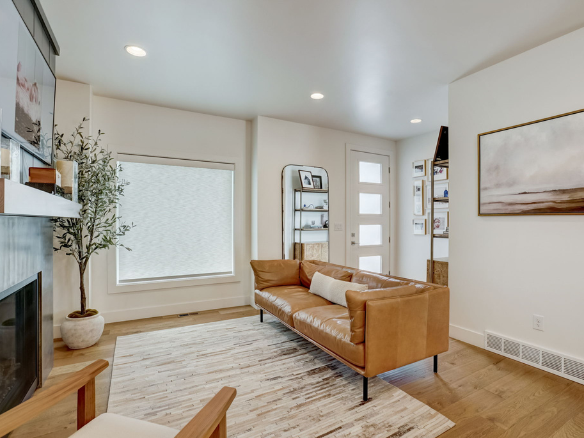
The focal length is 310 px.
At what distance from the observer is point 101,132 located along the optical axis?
12.3 ft

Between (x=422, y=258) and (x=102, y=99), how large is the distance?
16.5 feet

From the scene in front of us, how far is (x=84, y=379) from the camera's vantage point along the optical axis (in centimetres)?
125

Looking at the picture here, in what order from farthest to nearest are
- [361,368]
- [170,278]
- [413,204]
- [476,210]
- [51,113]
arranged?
[413,204] → [170,278] → [476,210] → [51,113] → [361,368]

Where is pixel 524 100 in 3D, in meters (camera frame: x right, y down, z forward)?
(1.99, -1.01, 2.60)

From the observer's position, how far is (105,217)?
150 inches

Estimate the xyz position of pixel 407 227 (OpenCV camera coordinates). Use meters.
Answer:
(2.01, 0.14, 5.35)

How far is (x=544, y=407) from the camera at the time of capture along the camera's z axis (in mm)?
1982

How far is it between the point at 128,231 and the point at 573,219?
14.6 ft

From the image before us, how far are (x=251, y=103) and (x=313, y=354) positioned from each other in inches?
116

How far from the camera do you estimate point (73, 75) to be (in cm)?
320

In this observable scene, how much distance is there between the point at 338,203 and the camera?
16.5ft

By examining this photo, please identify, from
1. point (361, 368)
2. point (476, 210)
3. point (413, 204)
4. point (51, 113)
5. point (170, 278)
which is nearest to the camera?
point (361, 368)

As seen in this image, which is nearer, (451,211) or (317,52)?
(317,52)

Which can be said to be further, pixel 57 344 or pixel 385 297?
pixel 57 344

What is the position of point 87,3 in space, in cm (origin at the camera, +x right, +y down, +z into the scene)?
(-135, -143, 213)

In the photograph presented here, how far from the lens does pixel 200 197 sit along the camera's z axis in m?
4.33

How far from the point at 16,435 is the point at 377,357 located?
7.16 feet

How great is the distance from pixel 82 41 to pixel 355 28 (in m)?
2.18

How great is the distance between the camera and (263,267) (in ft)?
12.4

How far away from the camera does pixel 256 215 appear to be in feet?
14.2

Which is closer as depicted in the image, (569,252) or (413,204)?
(569,252)

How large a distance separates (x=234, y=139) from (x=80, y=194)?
2036 mm
